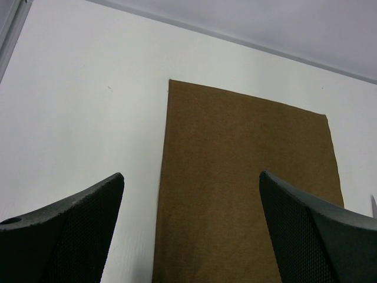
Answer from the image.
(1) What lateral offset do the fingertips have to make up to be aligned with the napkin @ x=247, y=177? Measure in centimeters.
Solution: 13.1cm right
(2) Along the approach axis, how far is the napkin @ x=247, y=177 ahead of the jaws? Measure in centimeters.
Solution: Approximately 19.8cm
